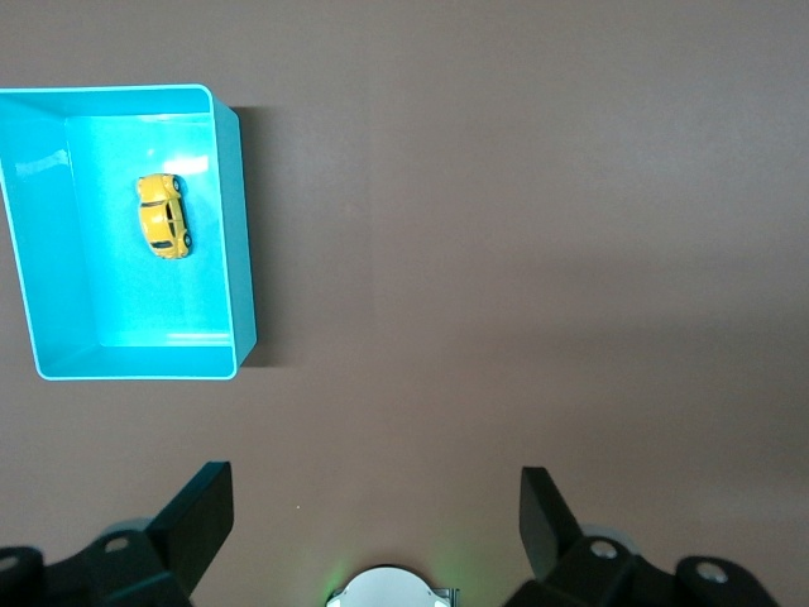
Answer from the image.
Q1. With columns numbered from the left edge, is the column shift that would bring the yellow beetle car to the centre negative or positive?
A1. Positive.

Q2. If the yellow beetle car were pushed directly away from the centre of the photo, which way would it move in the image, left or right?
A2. Left.

